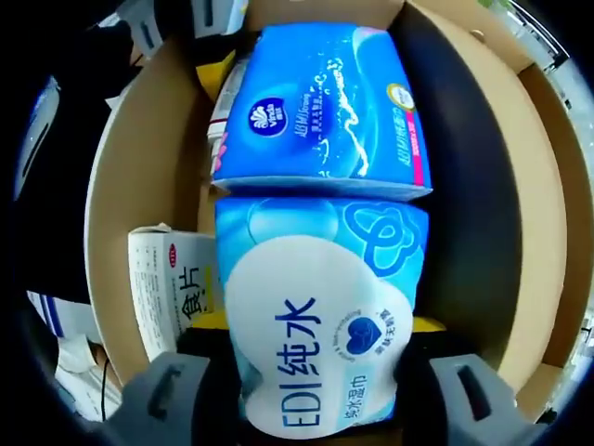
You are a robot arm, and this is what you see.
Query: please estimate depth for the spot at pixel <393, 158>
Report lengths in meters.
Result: 0.069
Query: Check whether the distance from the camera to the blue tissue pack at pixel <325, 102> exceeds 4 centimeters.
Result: yes
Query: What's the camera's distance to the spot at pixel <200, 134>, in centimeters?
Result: 12.3
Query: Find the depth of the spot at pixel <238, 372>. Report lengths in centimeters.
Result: 6.3
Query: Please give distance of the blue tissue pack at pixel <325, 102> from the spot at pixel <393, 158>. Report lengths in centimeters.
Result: 3.6
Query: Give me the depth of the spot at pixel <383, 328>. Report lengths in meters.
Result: 0.064
